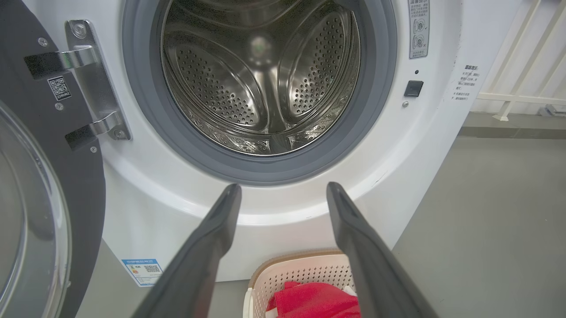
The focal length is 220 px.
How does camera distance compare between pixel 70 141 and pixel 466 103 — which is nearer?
pixel 70 141

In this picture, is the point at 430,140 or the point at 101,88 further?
the point at 430,140

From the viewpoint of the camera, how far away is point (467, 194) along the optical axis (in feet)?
2.69

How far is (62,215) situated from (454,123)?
463mm

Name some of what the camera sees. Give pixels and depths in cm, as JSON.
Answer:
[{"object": "drum", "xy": [261, 74], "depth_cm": 62.0}, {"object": "door hinge bracket", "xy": [93, 80], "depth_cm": 23.7}]

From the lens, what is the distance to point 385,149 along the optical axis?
35.7cm

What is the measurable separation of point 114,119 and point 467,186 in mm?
1152

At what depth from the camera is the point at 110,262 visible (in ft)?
1.77

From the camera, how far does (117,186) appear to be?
1.041 ft

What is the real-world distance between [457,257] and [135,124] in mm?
839

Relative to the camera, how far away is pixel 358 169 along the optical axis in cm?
37.6

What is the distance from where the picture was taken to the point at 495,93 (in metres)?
1.23

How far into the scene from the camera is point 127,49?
0.24 meters

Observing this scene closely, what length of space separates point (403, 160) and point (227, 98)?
0.48 m

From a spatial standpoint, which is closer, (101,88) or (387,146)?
(101,88)

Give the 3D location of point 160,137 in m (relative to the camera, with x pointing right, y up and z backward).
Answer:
(-0.173, 0.023, -0.304)

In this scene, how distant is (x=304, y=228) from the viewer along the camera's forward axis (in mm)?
419

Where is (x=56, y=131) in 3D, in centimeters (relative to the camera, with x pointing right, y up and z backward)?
(-21.6, 2.1, -19.7)
